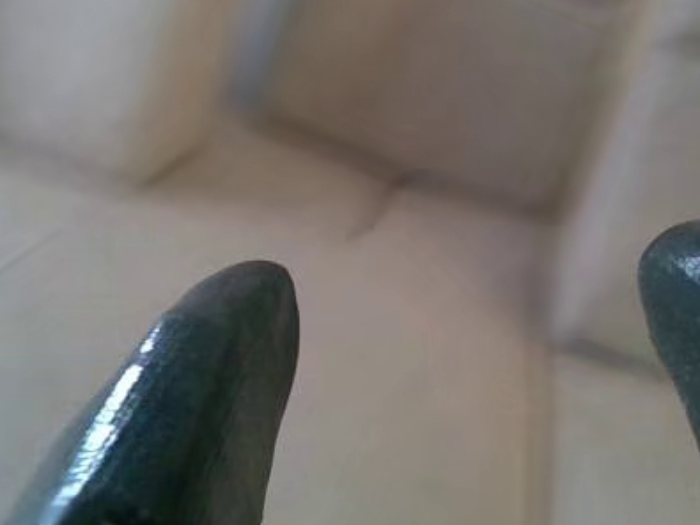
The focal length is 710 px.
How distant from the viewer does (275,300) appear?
0.302 feet

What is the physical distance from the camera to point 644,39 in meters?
0.867

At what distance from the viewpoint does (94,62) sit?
866mm

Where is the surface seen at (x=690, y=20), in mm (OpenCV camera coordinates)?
(409, -290, 803)

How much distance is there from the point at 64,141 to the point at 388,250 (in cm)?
43.5

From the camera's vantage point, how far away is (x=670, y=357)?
0.093m

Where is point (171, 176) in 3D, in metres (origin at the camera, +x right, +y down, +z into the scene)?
(-0.239, -0.115, 0.967)

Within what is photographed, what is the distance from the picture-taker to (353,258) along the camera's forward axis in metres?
0.915

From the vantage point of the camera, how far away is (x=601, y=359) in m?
0.892

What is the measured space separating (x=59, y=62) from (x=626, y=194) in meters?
0.711

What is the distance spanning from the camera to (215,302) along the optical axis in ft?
0.275

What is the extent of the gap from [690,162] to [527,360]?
312 mm

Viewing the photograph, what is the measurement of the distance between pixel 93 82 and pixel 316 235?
0.333 meters

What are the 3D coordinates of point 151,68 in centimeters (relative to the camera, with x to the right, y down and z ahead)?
(-24.1, -23.6, 86.5)

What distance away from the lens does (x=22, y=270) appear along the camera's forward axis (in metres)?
0.733

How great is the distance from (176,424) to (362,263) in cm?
84.5

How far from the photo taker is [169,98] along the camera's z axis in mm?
896

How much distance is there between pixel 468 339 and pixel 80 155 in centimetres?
52.9
